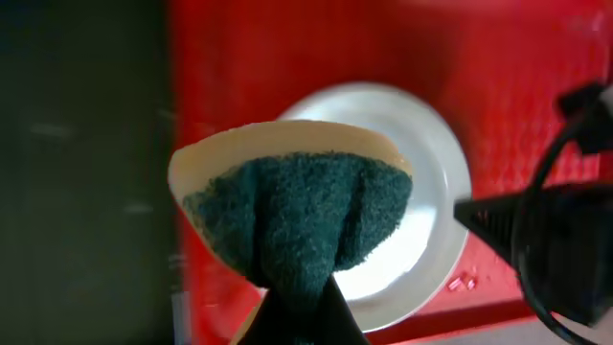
* **TCP delta to the red tray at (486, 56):** right by 15.4 centimetres, up by 4.6 centimetres, forward by 21.3 centimetres
* **TCP delta to the white plate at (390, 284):** right by 7.0 centimetres, down by 12.7 centimetres, forward by 12.3 centimetres
